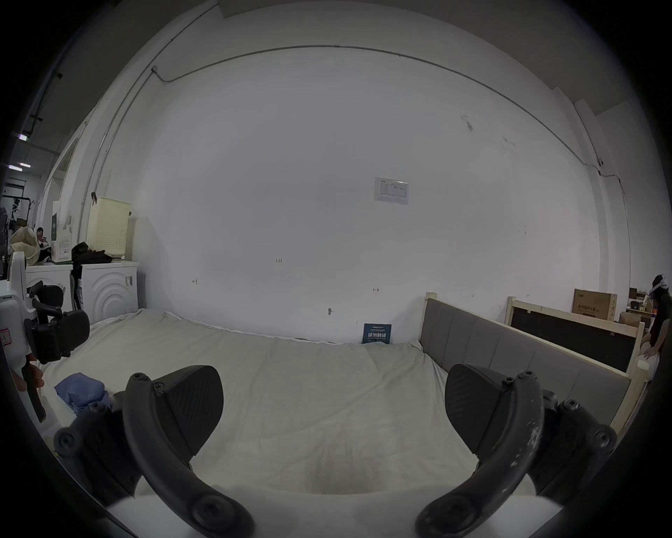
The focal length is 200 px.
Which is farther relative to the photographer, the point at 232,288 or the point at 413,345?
the point at 232,288

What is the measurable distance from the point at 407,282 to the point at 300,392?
89.5cm

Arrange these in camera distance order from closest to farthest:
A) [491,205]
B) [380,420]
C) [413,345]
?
[380,420] → [413,345] → [491,205]

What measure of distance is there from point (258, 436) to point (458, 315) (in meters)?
0.87

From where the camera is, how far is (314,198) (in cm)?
118.2

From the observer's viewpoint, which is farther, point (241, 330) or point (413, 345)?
point (241, 330)

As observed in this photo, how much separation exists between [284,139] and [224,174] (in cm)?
49.2

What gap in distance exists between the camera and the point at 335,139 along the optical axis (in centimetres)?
116.9

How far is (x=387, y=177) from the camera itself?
118.1 cm

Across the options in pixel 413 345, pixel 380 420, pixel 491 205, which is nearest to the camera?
pixel 380 420

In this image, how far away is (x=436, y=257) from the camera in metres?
1.20

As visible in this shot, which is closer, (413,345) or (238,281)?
(413,345)

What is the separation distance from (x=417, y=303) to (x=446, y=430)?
872 mm

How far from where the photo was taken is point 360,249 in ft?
3.92

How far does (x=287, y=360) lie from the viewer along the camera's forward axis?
847 millimetres

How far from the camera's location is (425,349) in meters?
0.98

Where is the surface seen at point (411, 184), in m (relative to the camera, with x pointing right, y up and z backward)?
(0.495, 0.564, -1.182)

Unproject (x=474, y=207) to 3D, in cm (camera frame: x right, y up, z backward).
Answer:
(101.2, 45.7, -118.5)

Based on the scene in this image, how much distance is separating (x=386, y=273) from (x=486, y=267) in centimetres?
80.5

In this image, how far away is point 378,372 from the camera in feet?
2.57

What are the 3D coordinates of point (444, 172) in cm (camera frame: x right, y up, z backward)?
(77.1, 69.3, -117.8)

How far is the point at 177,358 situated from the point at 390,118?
1926 millimetres

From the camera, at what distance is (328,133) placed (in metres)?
1.17
